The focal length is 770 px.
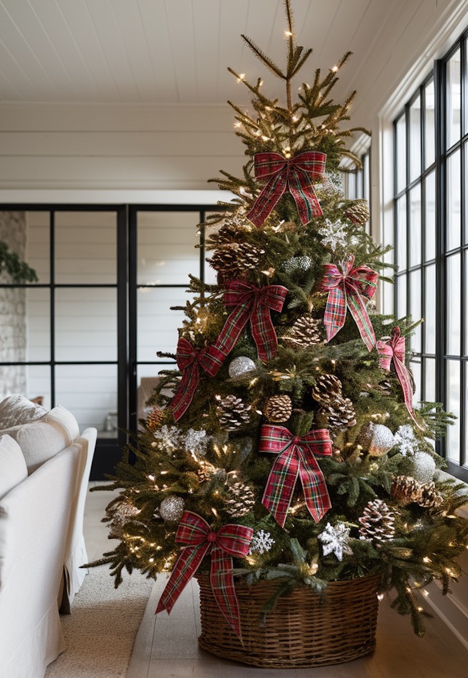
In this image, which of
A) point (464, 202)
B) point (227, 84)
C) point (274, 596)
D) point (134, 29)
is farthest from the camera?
point (227, 84)

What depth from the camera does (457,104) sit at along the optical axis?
11.3ft

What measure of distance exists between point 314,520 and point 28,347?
14.3 feet

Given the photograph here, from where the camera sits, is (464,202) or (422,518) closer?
(422,518)

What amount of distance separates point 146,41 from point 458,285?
2.71 m

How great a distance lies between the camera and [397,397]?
288 centimetres

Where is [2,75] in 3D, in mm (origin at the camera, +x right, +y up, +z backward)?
(-1672, 1904, -5613)

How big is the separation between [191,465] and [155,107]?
14.6 feet

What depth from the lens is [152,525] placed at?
2.63m

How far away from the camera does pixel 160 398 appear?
2918mm

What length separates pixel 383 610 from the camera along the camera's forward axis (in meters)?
3.28

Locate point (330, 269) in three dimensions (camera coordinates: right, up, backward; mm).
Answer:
(345, 249, -2770)

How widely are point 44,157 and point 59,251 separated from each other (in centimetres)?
78

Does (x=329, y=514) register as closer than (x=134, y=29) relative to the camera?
Yes

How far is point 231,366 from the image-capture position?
269 centimetres

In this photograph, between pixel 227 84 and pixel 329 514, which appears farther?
pixel 227 84

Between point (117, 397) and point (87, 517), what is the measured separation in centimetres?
149

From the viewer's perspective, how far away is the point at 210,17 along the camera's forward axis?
4.53 metres

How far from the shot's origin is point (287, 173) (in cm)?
280

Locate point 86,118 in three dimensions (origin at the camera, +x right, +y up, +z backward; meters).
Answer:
(-1.20, 1.80, -6.32)

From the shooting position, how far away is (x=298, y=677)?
2.53 m

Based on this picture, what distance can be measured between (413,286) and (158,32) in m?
2.22

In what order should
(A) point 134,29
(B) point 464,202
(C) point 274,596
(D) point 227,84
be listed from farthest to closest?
(D) point 227,84, (A) point 134,29, (B) point 464,202, (C) point 274,596
